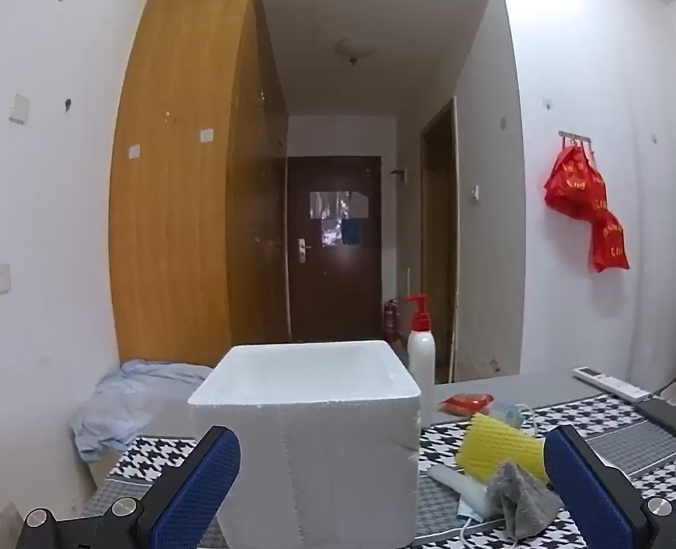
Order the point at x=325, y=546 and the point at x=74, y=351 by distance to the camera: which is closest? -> The point at x=325, y=546 sits closer.
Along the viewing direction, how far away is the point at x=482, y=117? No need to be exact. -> Close to 71 in.
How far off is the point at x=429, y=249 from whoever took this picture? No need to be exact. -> It's roughly 117 in from the lens.
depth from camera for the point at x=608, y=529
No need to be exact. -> 2 in from the camera.
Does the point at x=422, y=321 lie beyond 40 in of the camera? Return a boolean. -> False
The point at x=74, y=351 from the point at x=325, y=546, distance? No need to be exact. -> roughly 53 in
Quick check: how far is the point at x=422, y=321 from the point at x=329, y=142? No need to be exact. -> Just about 151 in.
